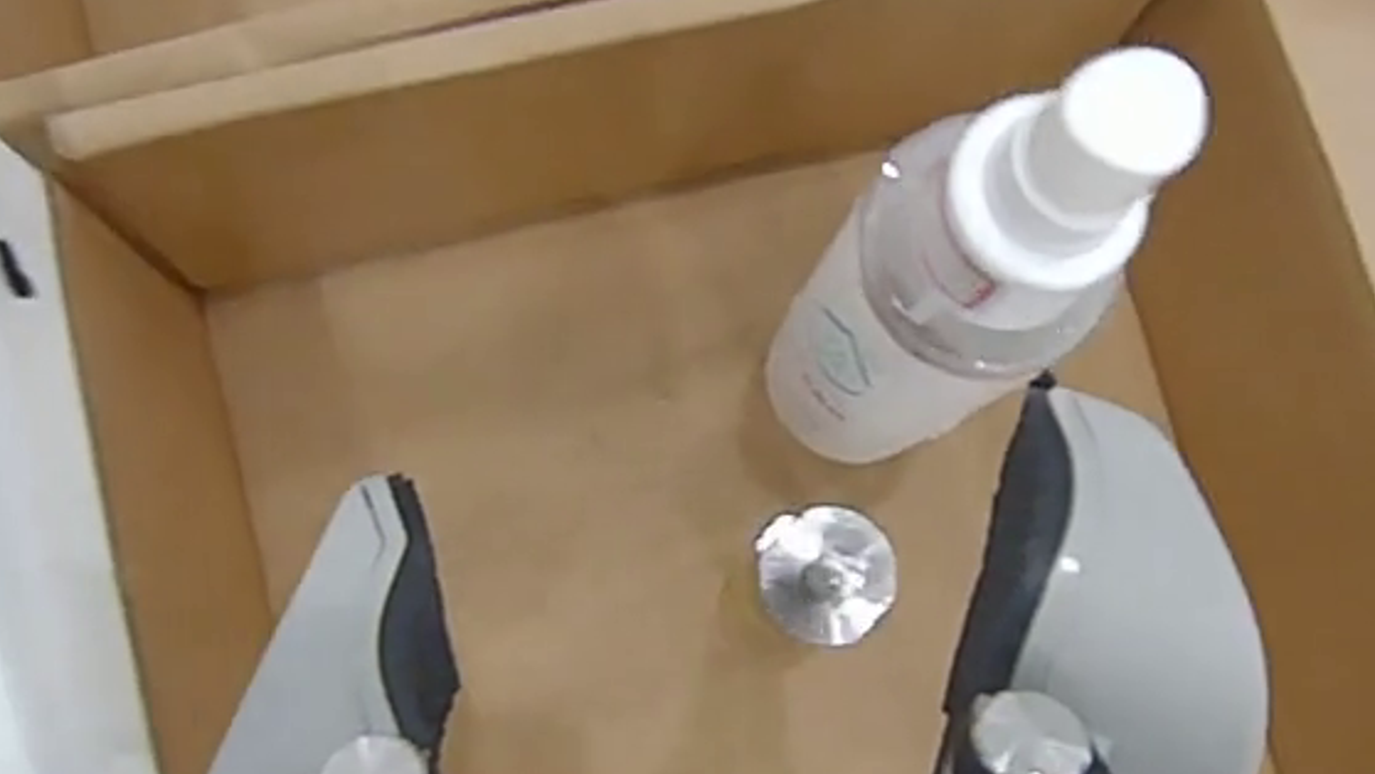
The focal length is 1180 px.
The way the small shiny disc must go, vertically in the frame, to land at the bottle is up.
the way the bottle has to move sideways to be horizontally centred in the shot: left.
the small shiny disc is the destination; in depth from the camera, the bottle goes farther
